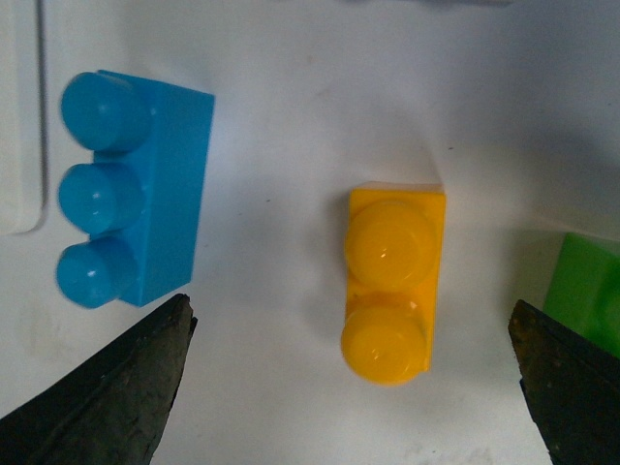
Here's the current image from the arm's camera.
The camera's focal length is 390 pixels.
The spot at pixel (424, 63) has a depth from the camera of 0.15m.
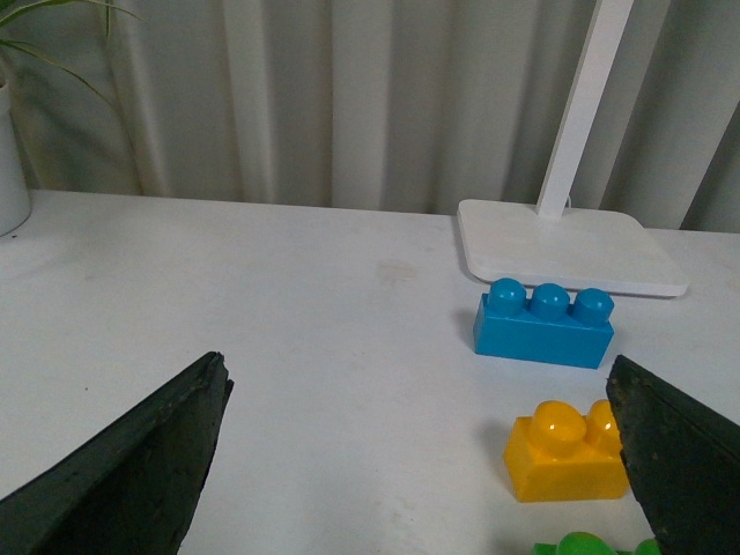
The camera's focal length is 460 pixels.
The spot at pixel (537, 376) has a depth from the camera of 0.35m.
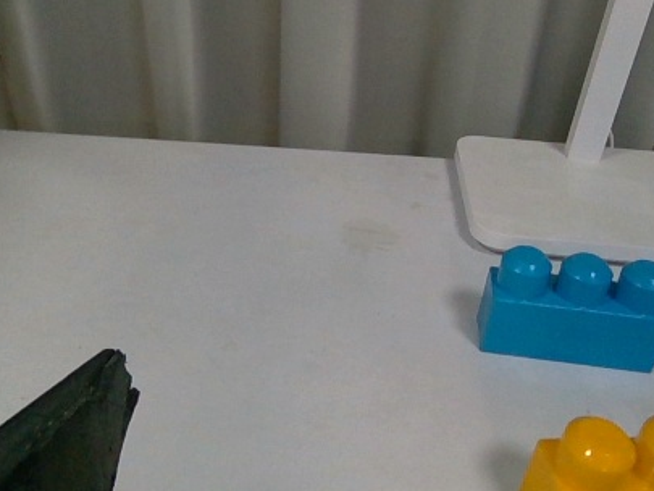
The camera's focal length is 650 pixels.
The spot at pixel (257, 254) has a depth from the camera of 0.44m.
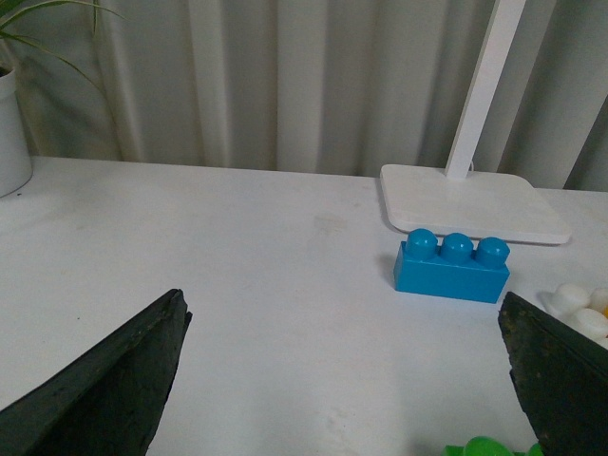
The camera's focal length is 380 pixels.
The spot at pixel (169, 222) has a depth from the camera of 0.45m.
